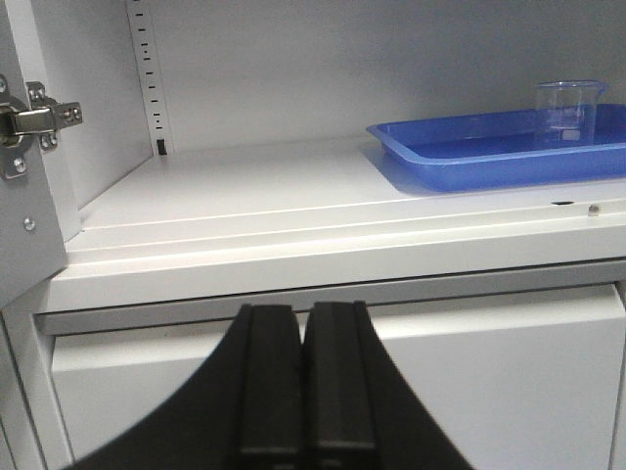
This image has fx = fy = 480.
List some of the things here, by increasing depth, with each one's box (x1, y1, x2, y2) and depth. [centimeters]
1. clear glass beaker: [535, 80, 608, 149], 49.2 cm
2. blue plastic tray: [368, 105, 626, 191], 55.9 cm

